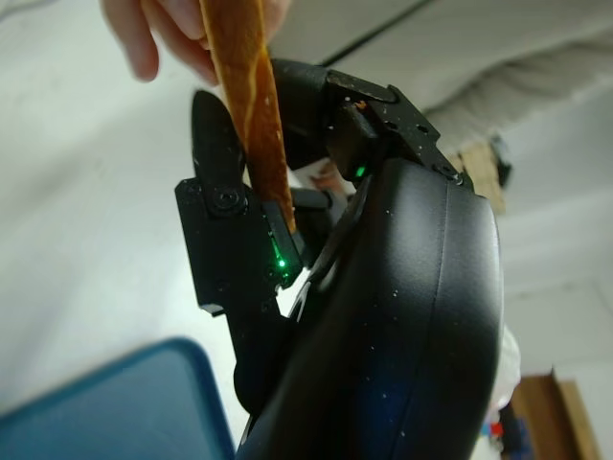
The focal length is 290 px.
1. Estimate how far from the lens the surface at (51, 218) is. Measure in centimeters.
17.9 cm
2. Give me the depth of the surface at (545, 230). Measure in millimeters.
3593 mm
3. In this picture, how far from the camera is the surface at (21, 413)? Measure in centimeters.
13.7 cm
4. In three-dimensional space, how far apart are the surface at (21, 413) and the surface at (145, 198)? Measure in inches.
6.1 in
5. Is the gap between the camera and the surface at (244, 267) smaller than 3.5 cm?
nope
